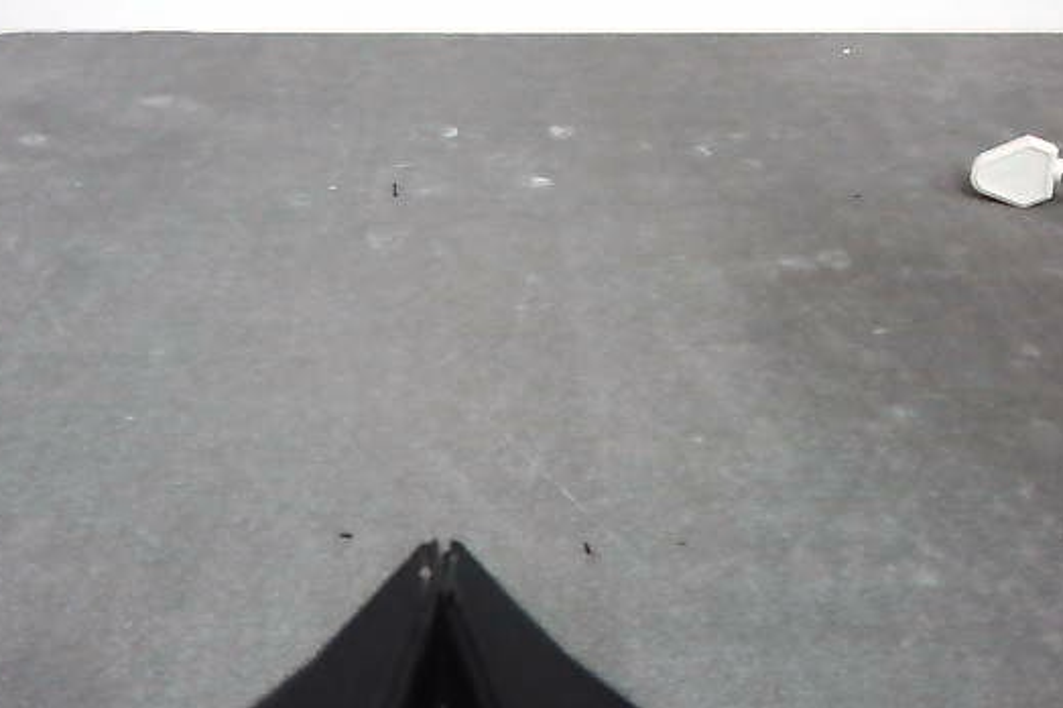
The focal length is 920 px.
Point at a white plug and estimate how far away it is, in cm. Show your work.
Location: (1015, 169)
Opposite edges: (1010, 141), (1036, 203)
Span in the image = √((1036 - 1010)² + (203 - 141)²) = 67 px
True span ≈ 3.3 cm
Distance = focal length · true span / span in the image = 920 · 3.3 / 67 = 45.3 cm
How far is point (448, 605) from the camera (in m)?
0.110
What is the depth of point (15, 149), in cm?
51.1
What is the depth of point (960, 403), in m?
0.326
